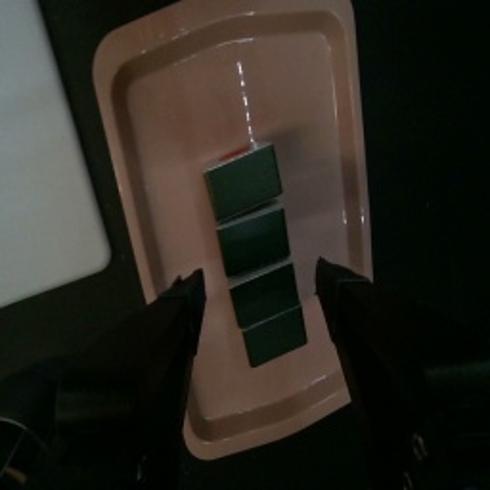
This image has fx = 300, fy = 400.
How long is the sushi roll from one end to the other? I need it in cm. Digits only.
Answer:
3.4
Find the distance between the pink tray and the camera. I need it in cm. Digits only.
Answer:
18.1
